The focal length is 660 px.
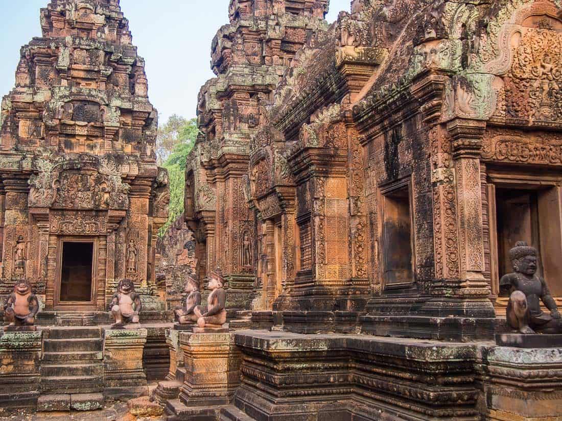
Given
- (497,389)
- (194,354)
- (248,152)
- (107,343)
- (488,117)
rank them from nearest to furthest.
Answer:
(497,389) < (488,117) < (194,354) < (107,343) < (248,152)

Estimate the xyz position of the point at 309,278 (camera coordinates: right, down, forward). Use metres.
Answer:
(0.43, 1.02, 9.96)

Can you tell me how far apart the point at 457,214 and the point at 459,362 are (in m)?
1.93

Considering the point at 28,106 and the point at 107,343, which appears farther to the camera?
the point at 28,106

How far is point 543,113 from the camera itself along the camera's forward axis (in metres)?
7.68

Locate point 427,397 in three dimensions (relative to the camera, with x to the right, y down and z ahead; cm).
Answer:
(136, 174, 617)

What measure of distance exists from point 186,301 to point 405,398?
208 inches

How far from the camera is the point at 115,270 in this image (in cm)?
1802

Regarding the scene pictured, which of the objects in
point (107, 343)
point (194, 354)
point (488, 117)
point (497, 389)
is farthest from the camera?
point (107, 343)

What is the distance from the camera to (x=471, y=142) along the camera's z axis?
24.2 ft

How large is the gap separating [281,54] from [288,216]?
979 cm

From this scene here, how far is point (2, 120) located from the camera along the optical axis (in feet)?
66.6

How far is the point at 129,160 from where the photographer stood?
1839 centimetres

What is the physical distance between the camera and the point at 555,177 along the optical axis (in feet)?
26.5

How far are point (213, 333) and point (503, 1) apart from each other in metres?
5.62

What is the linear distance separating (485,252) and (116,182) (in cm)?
1250

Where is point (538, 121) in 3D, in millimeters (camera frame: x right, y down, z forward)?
(2963, -1028, 7621)

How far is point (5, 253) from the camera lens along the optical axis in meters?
17.8

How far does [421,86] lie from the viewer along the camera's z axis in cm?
774

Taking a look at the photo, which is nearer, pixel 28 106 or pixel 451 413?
pixel 451 413

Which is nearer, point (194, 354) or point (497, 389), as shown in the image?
point (497, 389)

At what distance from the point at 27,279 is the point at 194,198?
519 centimetres

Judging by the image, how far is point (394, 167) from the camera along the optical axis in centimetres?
876
